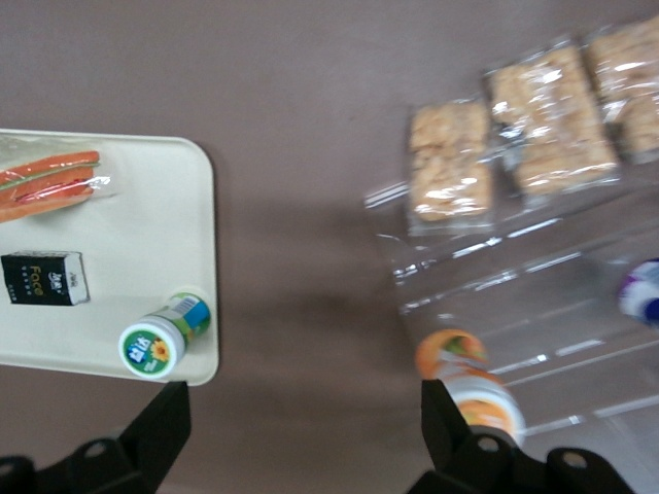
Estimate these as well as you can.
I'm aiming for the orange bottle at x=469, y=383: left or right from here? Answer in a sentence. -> Relative to my fingers, the orange bottle at x=469, y=383 is on my right.
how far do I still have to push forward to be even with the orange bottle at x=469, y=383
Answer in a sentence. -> The approach depth from the fingertips to the orange bottle at x=469, y=383 is about 7.7 centimetres.
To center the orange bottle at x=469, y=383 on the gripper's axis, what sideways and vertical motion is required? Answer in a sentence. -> Aligning the claw with the orange bottle at x=469, y=383 in the gripper frame takes 9.0 centimetres to the right and 3.8 centimetres down.
